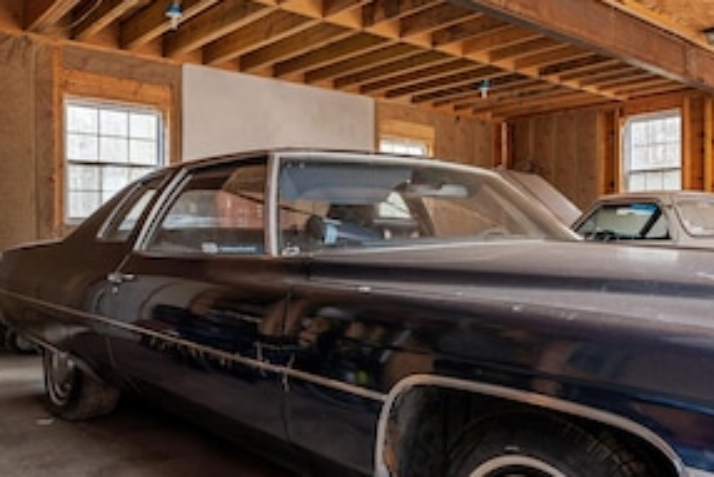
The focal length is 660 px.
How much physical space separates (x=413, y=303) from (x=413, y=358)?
141 mm

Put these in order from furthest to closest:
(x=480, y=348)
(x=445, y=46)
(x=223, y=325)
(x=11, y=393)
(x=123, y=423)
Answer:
(x=445, y=46), (x=11, y=393), (x=123, y=423), (x=223, y=325), (x=480, y=348)

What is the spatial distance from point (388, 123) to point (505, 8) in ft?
18.1

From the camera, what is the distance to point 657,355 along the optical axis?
44.1 inches

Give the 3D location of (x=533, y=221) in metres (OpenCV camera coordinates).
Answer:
(0.72, -0.07, 2.55)

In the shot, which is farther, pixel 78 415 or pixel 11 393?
pixel 11 393

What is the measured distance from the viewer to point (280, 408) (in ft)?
6.99

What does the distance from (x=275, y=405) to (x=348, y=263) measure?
506mm

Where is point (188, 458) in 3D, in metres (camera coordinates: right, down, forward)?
(-0.76, 1.07, 3.48)

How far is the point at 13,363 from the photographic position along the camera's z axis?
253 inches

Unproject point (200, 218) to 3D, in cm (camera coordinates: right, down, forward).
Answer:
(-62, -9, 303)

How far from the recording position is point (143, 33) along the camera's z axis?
7669 millimetres

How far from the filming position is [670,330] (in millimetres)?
1142

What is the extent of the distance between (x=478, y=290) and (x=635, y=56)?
5381 millimetres

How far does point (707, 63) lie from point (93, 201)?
7.23m

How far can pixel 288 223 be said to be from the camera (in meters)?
2.37

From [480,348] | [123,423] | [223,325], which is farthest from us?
[123,423]

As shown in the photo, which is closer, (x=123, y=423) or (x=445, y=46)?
(x=123, y=423)

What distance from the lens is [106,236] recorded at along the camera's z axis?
3590mm

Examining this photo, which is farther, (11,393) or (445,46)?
(445,46)

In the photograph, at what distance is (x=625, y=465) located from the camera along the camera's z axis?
3.97 feet

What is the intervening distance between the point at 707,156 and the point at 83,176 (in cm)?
818

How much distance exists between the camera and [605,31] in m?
5.71
